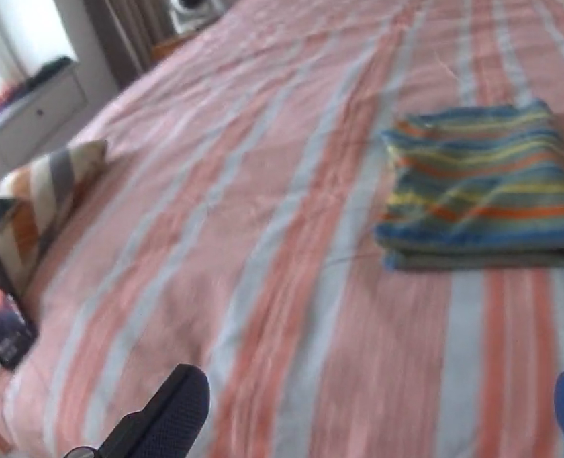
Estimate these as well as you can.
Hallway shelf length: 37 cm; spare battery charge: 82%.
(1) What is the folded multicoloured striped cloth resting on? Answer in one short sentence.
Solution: The folded cloth is resting on the bed with the striped cover.
(2) Check whether the distance from the camera to the spot at pixel <88, 201> exceeds 40 centimetres.
Solution: Yep.
(3) Please determine whether the pink striped bed near <316, 310> is closer to the camera than the spot at pixel <440, 344>.
Solution: Nope.
(4) how far away is the small striped garment near <484, 189> from the camera in this shot
Solution: I'd estimate 32.9 centimetres.
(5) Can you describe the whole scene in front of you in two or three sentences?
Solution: I see a bed covered with a pink, orange and pale blue striped sheet, with a folded multicoloured striped cloth lying on it towards the right. A striped cushion is at the left edge, with a dark object partly in view near it. In the background at the upper left there is a white piece of furniture with a drawer and a dark curtain.
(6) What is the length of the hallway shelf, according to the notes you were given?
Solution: 37 cm
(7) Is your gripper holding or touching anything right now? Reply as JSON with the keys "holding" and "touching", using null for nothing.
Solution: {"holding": null, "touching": null}
